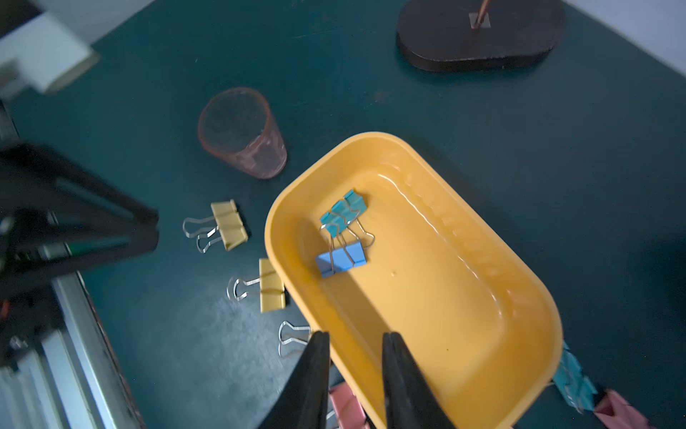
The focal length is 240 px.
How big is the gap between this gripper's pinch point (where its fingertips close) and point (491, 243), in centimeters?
17.1

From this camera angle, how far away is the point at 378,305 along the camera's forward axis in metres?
0.257

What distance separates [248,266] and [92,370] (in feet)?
0.638

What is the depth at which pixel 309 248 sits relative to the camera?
0.901 ft

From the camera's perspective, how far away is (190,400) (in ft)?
0.820

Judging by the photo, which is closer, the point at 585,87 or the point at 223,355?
the point at 223,355

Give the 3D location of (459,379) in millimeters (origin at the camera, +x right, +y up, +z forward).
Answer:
(106, -153, 232)

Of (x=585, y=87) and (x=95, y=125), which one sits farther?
(x=95, y=125)

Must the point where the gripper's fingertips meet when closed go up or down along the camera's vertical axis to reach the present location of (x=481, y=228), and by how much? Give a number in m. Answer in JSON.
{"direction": "up", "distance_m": 0.036}

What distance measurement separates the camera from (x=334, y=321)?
24.1 centimetres

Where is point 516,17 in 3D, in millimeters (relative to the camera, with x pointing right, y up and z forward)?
(227, 244, 327)

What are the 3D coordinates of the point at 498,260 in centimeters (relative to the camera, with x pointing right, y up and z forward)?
(13.5, -4.3, 21.8)

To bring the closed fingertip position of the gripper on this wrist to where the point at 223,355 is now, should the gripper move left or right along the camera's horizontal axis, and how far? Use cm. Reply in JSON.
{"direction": "left", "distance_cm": 13.7}

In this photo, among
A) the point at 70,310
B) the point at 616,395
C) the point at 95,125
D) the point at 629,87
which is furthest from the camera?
the point at 95,125

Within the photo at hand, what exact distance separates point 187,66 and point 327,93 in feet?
0.769

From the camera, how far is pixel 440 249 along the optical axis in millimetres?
267

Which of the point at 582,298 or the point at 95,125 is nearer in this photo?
the point at 582,298

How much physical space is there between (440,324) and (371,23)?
40.3 cm

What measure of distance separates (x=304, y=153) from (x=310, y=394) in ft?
0.933

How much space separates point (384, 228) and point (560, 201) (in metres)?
0.202

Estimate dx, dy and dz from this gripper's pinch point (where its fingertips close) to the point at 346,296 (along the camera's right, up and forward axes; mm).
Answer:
(-4, -38, 168)

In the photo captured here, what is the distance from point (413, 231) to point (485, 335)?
0.119 meters

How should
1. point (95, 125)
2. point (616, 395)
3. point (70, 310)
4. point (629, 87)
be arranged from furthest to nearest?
point (95, 125)
point (629, 87)
point (70, 310)
point (616, 395)

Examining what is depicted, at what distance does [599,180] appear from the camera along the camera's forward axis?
0.278 m

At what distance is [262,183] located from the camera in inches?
12.21

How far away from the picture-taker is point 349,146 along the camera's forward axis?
238mm

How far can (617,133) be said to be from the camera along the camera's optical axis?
0.291 metres
